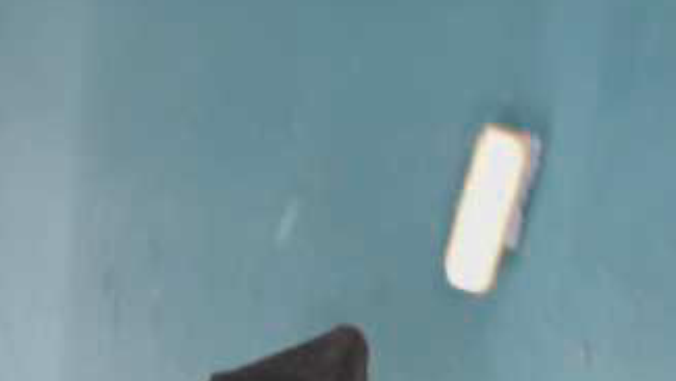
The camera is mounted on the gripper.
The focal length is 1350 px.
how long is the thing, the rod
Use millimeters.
27 millimeters, roughly.
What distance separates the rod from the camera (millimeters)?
Roughly 208 millimeters from the viewpoint.
